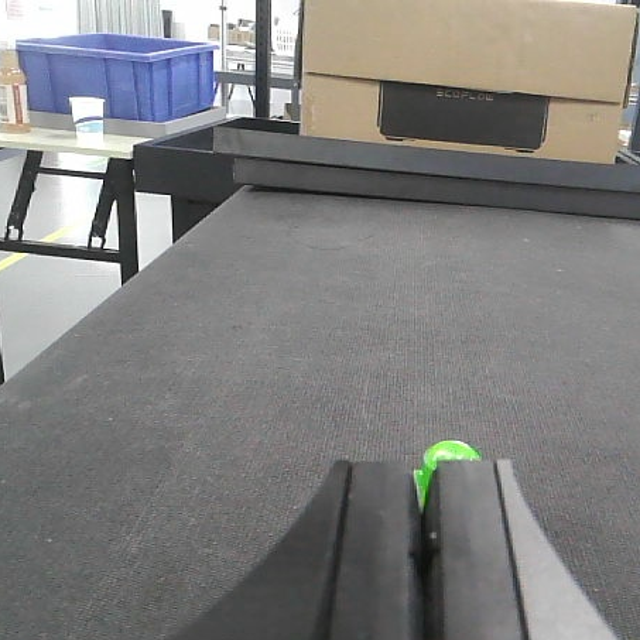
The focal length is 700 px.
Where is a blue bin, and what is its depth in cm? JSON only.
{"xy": [150, 78], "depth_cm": 146.8}
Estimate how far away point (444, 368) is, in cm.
50.8
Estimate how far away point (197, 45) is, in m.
1.669
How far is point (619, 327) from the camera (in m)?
0.614
